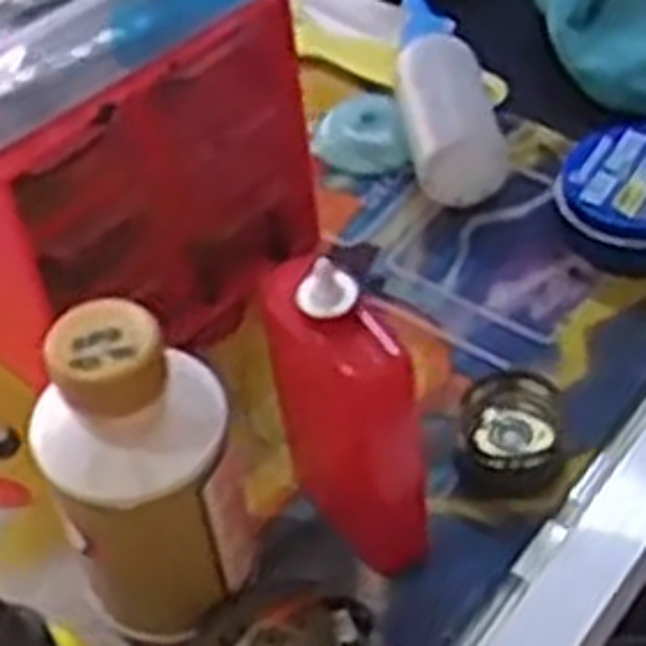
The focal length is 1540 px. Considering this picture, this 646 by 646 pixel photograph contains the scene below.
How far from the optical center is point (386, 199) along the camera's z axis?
606mm

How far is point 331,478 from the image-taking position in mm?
499

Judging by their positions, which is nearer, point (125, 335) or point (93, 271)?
point (125, 335)

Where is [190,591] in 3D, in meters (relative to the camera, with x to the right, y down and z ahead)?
(-0.040, 0.081, 0.467)

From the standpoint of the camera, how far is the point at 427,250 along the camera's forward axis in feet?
1.92

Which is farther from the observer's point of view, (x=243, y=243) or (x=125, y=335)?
(x=243, y=243)

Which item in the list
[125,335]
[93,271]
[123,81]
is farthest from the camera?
[93,271]

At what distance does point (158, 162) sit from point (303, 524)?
13.2cm

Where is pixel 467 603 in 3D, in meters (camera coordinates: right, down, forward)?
(0.046, 0.089, 0.486)

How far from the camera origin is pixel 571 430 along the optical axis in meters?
0.52

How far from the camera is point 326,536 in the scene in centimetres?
51.2

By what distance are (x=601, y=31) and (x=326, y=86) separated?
11.7 centimetres

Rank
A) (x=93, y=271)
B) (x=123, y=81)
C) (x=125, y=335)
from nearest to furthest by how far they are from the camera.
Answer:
(x=125, y=335)
(x=123, y=81)
(x=93, y=271)

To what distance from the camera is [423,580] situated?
0.50 m

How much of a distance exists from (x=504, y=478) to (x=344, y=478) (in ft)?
0.19

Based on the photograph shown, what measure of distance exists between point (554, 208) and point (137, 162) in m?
0.16

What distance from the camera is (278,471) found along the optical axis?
0.53 meters

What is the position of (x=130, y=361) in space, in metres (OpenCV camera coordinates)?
(-0.050, 0.010, 0.411)

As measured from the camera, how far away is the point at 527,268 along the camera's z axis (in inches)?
22.80

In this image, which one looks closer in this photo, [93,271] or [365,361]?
[365,361]

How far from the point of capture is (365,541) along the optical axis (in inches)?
19.77

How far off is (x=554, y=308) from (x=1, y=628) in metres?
0.26

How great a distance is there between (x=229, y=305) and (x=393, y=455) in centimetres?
12.5
